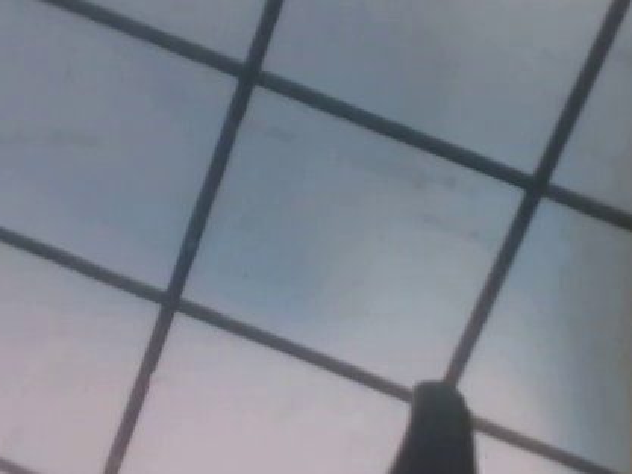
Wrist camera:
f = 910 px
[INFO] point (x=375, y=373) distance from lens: 16cm
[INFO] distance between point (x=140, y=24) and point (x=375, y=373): 7cm
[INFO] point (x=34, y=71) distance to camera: 15cm
